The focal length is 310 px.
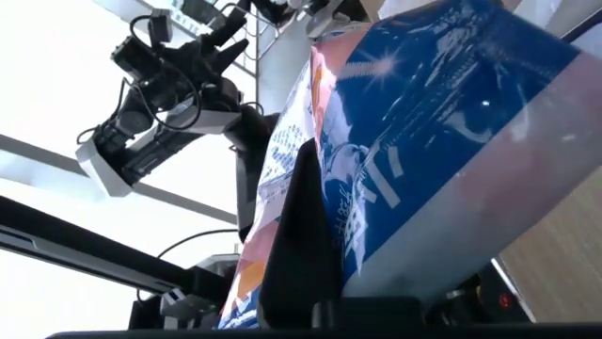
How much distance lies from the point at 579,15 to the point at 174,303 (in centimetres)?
57.9

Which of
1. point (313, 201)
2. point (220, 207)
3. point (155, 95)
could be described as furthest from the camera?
point (220, 207)

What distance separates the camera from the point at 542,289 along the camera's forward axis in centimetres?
31.7

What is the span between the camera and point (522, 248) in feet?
1.125

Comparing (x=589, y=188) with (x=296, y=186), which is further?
(x=589, y=188)

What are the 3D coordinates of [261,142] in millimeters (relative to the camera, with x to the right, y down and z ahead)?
(-79, -51, 625)

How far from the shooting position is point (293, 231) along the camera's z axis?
3.15 inches

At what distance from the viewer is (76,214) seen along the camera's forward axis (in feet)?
5.350

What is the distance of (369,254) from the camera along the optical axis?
69 mm

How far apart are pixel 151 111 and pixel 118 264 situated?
300 mm

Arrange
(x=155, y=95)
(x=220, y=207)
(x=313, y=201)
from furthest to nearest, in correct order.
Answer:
(x=220, y=207) > (x=155, y=95) > (x=313, y=201)

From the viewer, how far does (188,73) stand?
0.522 metres

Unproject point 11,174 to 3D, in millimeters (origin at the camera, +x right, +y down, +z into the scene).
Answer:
(-1464, 36, 1539)

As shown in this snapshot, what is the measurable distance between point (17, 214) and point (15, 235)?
0.020 meters

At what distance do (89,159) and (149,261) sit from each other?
1.144 feet

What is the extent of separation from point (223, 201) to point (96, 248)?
6.330ft

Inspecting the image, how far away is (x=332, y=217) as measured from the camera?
81 millimetres

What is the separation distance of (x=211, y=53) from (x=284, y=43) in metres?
2.577

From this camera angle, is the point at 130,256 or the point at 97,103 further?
the point at 97,103

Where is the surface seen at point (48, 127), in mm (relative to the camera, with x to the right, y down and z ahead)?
(-1376, -218, 1656)

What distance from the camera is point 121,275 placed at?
0.339 metres

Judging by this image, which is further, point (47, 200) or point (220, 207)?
point (220, 207)

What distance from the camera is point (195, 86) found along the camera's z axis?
530 millimetres
